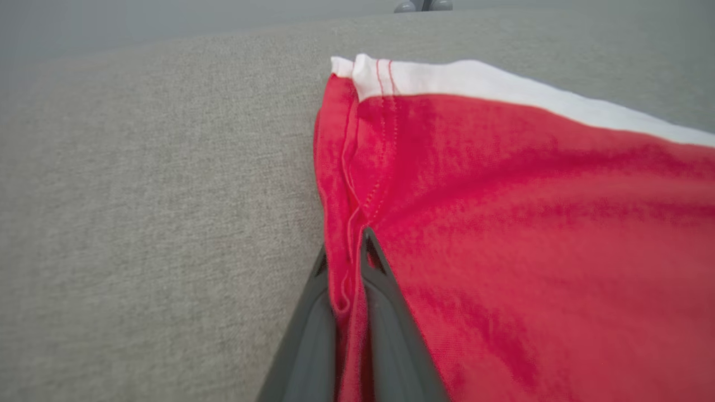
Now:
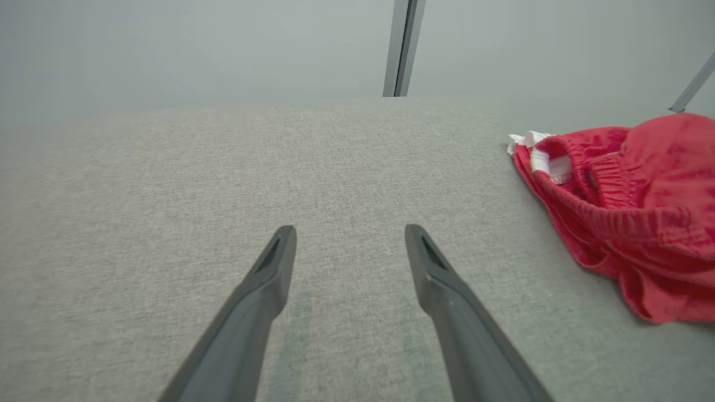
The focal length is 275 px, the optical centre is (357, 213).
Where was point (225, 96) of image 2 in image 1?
[171, 0]
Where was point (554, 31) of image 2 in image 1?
out of view
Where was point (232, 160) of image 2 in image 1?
[200, 247]
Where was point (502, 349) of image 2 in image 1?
on the gripper
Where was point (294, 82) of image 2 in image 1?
out of view
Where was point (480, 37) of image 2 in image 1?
out of view
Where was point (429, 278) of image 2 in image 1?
on the gripper
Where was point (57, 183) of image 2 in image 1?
out of view
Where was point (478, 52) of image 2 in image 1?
out of view
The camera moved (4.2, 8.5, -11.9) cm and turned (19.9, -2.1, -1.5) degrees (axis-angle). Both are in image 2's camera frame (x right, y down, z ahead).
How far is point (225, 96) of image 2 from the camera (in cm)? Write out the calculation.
Same point in image 1: (171, 0)
Lens distortion: too large to triangulate
Estimated depth ≈ 54.8 cm
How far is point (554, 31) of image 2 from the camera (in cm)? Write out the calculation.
Same point in image 1: out of view, so can't triangulate
Estimated depth ≈ 61.1 cm
